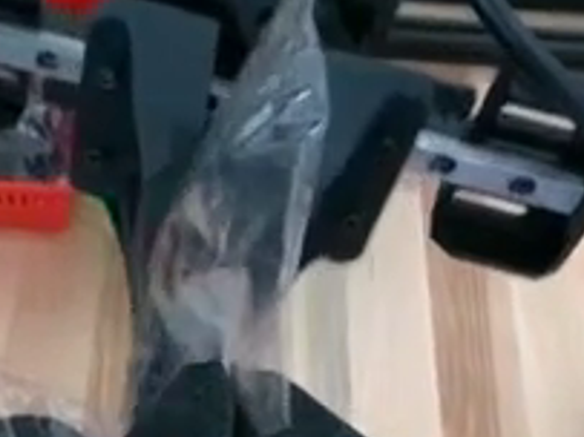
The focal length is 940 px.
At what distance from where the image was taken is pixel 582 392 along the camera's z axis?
49.7 centimetres

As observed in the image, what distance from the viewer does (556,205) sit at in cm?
25.0

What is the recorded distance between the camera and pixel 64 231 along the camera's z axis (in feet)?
1.652

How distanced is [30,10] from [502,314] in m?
0.349

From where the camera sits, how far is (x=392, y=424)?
1.542ft

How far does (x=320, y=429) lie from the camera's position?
0.285 ft

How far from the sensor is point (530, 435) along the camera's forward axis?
47.9cm

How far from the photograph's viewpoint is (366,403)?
1.554ft

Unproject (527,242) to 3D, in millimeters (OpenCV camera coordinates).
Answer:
(61, 7, 260)

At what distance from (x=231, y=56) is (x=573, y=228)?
9.8cm

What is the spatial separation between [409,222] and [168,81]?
0.351 m

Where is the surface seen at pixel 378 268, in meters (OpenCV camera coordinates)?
(0.045, 0.027, 0.521)

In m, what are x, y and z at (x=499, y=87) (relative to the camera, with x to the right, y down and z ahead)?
(0.049, -0.032, 0.240)

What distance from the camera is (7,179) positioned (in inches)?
19.24

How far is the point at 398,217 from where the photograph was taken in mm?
544

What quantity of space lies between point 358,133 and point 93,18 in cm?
6.5
